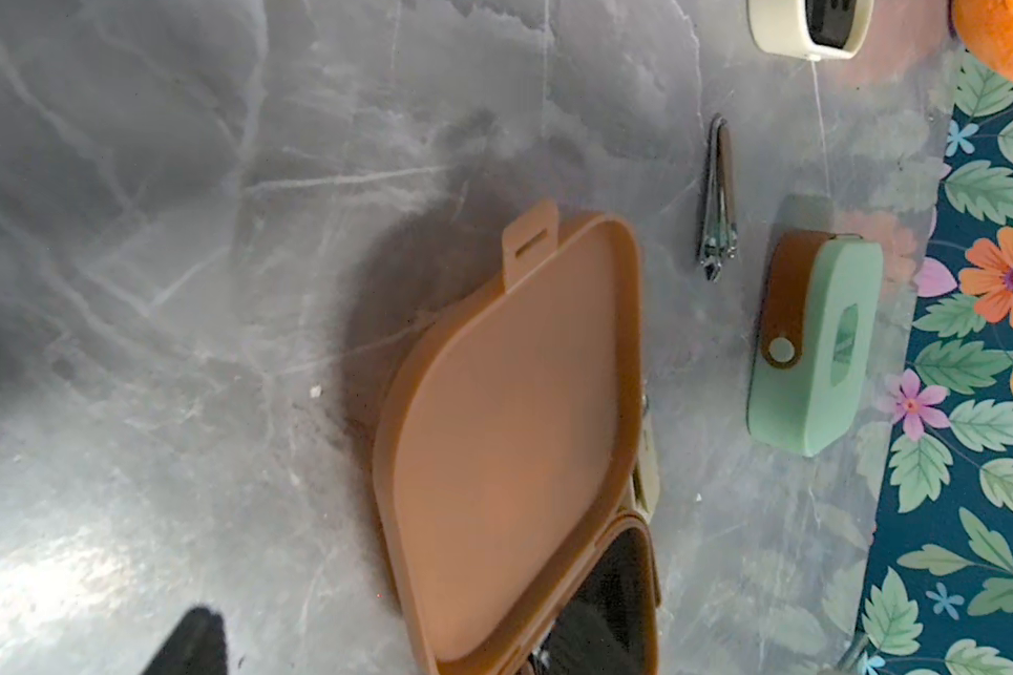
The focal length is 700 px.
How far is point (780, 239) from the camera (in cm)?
36.2
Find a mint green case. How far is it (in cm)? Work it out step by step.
Pixel: (808, 398)
Edge pixels: (795, 452), (830, 238)
Apparent span = √((830 - 795)² + (452 - 238)²) = 217 px
True span ≈ 10.2 cm
Depth = focal length · true span / apparent span = 700 · 10.2 / 217 = 32.9 cm
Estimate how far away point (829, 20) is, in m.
0.323
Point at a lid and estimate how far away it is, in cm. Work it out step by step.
Pixel: (508, 424)
Edge pixels: (408, 631), (622, 221)
Apparent span = √((622 - 408)² + (631 - 221)²) = 462 px
True span ≈ 11.6 cm
Depth = focal length · true span / apparent span = 700 · 11.6 / 462 = 17.6 cm
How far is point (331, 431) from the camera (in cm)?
16.4
